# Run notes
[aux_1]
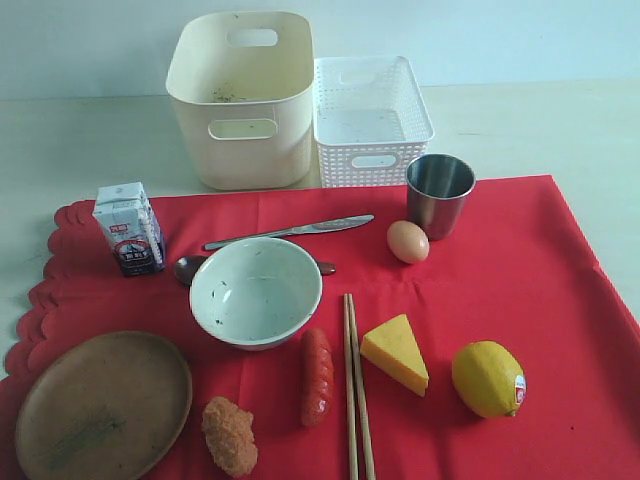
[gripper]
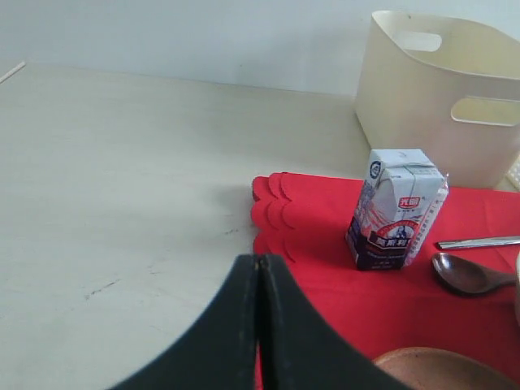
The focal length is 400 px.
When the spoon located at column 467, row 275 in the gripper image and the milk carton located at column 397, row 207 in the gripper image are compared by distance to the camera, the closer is the milk carton.
